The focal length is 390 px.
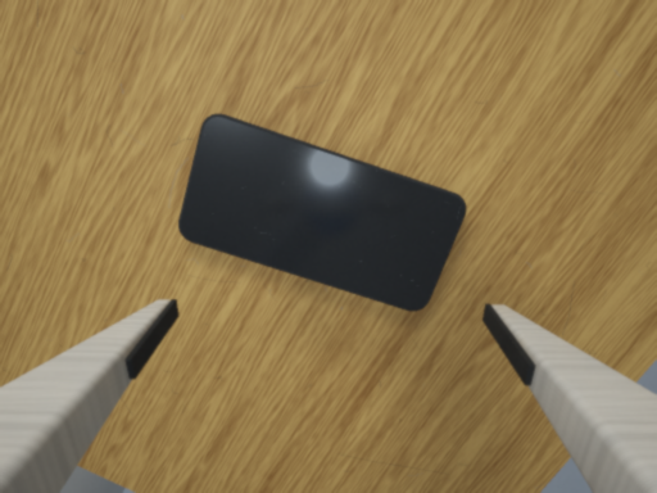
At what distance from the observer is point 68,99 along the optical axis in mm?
221

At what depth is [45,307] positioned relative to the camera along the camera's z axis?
0.251 m

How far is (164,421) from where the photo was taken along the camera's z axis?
0.270 metres

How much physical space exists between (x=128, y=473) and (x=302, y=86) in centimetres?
29.0

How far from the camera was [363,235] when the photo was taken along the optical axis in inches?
9.04

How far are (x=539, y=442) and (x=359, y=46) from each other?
28.3 cm

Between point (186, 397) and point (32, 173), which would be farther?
point (186, 397)

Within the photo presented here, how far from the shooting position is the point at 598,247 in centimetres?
23.8

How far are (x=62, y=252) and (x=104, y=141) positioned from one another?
0.246 ft

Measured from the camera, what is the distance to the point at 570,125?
22.2cm

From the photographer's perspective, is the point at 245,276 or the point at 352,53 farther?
the point at 245,276

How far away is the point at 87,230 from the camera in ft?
0.784

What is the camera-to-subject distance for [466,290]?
0.807 feet

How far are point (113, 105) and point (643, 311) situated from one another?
13.59 inches

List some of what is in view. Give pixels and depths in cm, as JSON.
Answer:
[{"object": "phone", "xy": [318, 213], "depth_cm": 22.7}]

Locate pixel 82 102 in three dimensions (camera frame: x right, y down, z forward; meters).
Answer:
(-0.139, -0.082, 0.221)

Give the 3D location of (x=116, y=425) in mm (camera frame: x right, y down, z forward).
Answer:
(-148, 124, 271)

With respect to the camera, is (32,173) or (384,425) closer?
(32,173)
